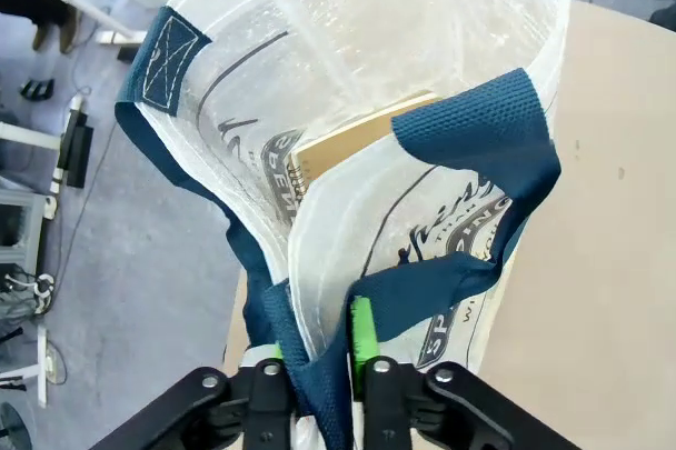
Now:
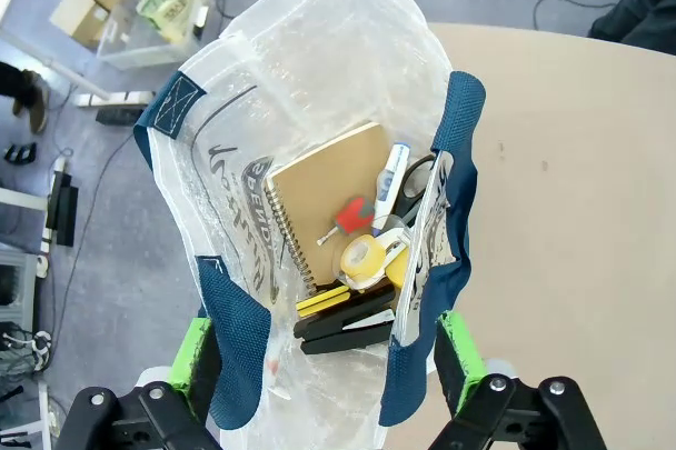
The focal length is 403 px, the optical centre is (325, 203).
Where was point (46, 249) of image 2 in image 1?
[55, 189]
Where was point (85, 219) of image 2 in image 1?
[98, 160]
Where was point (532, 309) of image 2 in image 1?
[584, 337]
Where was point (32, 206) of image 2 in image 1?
[44, 144]
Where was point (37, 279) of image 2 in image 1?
[44, 220]
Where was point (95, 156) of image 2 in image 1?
[113, 95]
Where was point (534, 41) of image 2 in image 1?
[622, 25]
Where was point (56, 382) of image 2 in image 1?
[55, 327]
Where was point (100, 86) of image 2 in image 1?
[124, 23]
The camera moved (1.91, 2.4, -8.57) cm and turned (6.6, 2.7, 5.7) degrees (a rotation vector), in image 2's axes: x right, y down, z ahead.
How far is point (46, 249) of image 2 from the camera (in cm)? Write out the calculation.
In image 1: (55, 189)
Lens distortion: too large to triangulate
Estimated depth ≈ 166.5 cm
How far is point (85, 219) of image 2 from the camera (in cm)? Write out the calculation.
In image 1: (98, 160)
Lens distortion: too large to triangulate
Estimated depth ≈ 162.3 cm
